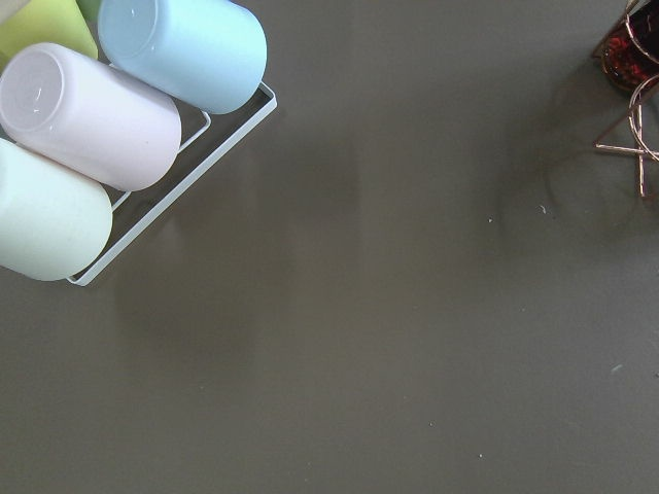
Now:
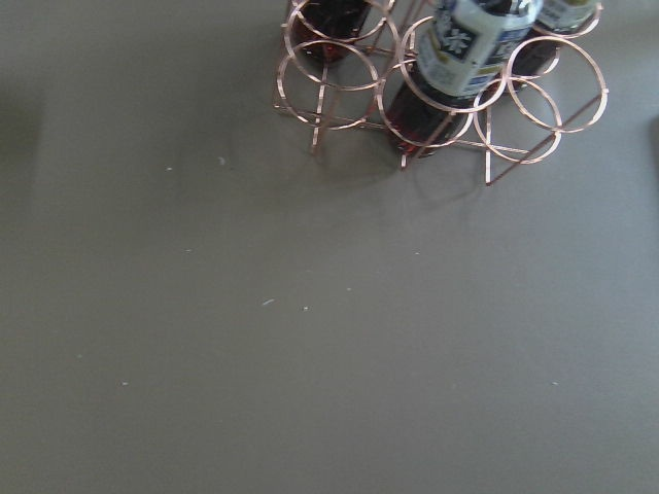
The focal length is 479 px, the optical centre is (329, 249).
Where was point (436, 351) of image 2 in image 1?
out of view
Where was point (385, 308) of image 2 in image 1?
out of view
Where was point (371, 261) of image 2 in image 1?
out of view
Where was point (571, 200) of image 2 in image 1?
out of view
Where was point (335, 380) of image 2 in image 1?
out of view
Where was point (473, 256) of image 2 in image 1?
out of view
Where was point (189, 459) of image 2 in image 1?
out of view
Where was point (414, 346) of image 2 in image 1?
out of view
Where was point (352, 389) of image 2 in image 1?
out of view
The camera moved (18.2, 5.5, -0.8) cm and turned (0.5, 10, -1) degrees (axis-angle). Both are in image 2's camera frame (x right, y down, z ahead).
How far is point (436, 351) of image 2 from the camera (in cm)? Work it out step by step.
Match in image 1: out of view, so can't triangulate
Depth ≈ 42.2 cm
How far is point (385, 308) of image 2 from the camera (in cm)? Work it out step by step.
Match in image 1: out of view, so can't triangulate
Depth ≈ 42.4 cm
